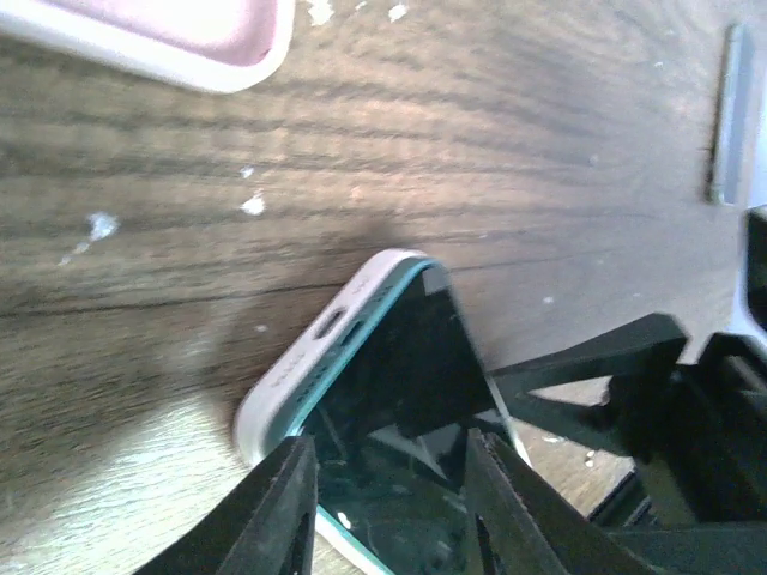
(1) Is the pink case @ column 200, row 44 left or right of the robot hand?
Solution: left
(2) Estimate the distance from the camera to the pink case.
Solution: 9.8 cm
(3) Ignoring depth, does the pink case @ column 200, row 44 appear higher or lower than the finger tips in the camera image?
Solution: higher
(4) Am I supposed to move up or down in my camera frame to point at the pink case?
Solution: up
